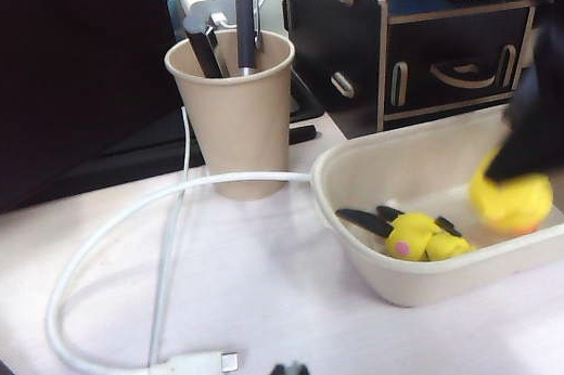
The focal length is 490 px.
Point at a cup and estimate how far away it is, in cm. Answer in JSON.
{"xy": [239, 113], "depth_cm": 28.0}
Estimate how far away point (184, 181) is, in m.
0.34
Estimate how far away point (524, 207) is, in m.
0.25
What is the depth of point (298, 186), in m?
0.34
